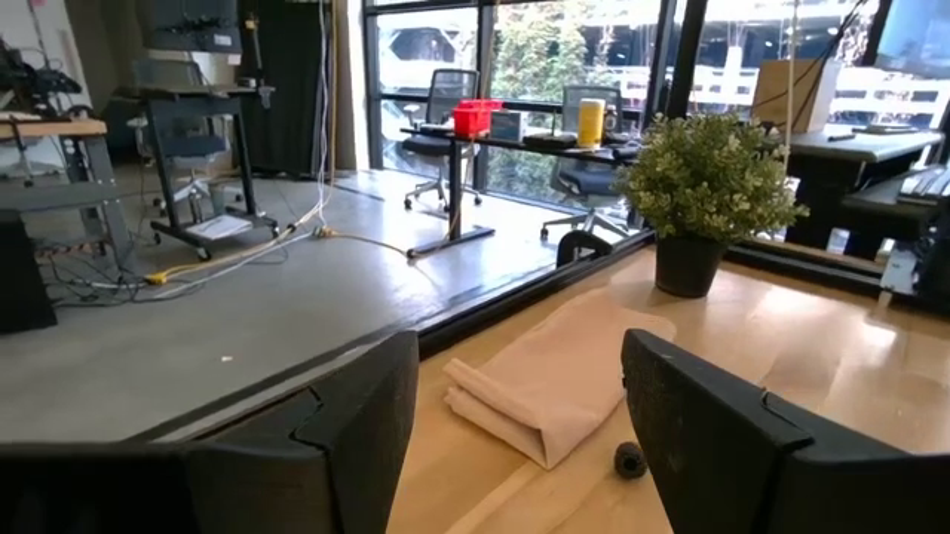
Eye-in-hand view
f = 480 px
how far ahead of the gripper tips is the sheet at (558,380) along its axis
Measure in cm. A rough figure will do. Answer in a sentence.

I'd say 25 cm.

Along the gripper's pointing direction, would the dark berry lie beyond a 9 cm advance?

yes

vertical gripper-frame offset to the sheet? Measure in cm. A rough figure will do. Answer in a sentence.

The sheet is 17 cm down.

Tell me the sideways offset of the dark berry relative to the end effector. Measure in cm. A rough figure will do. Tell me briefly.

Just about 9 cm right.

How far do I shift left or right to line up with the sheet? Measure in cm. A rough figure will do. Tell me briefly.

Maybe 6 cm right.

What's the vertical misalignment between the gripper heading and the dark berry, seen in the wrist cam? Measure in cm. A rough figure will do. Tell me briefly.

A correction of 17 cm down.

